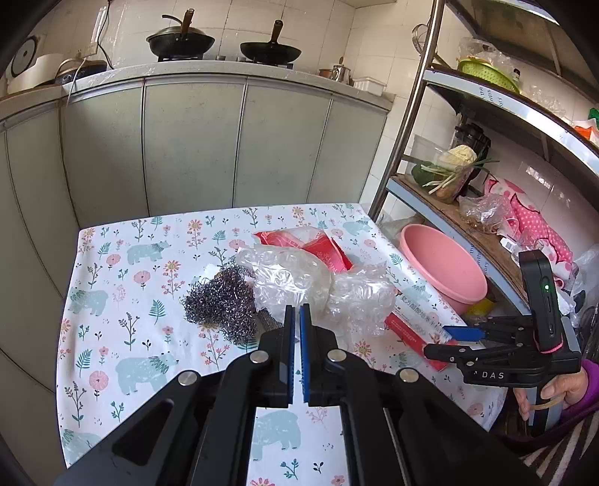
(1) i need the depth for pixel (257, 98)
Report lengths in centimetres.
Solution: around 74.3 centimetres
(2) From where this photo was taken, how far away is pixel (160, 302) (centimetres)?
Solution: around 21.3 centimetres
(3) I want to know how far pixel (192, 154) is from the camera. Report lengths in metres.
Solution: around 0.786 metres
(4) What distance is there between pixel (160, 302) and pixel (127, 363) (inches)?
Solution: around 3.1 inches
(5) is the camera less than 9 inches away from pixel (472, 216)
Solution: no
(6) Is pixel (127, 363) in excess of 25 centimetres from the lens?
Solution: no
